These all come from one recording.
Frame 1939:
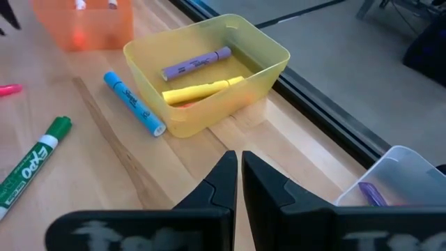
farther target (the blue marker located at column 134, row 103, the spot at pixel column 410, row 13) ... The spot at pixel column 410, row 13.
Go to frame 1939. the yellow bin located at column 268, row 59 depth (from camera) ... 13.1 in.
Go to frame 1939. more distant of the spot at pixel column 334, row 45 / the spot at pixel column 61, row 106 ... The spot at pixel column 334, row 45.
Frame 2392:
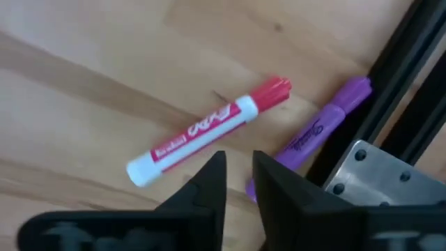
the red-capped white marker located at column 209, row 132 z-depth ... 5.6 in.
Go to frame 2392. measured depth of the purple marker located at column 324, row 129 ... 6.0 in.
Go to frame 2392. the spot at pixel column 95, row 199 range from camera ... 6.2 in.
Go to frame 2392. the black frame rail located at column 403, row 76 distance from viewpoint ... 6.0 in.
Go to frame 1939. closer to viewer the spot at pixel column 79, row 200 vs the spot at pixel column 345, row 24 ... The spot at pixel column 79, row 200.
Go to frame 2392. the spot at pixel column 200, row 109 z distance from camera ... 5.9 in.
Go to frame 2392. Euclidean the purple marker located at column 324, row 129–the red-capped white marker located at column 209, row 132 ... 3.1 in.
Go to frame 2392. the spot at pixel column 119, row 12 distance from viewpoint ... 5.0 in.
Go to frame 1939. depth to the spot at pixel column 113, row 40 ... 13.9 in.
